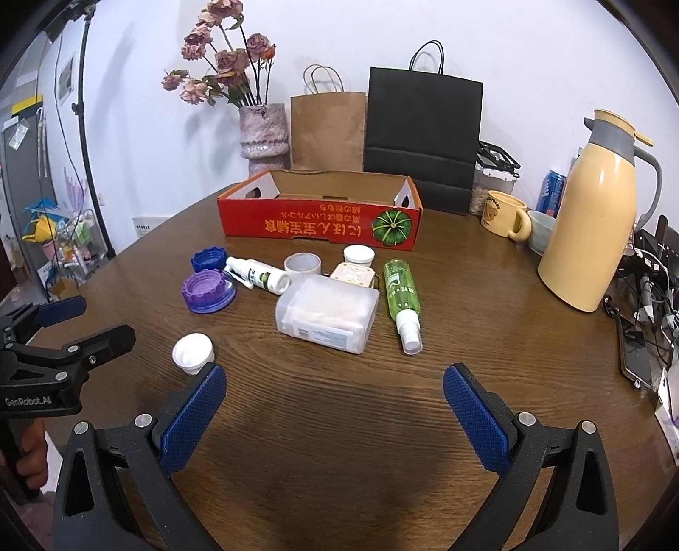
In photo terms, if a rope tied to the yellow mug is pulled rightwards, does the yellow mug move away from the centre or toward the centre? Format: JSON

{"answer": "away from the centre"}

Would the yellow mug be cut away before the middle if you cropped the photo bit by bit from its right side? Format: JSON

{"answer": "yes"}

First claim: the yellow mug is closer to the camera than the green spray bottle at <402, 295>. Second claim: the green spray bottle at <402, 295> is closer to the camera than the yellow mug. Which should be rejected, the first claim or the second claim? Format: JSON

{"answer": "the first claim"}

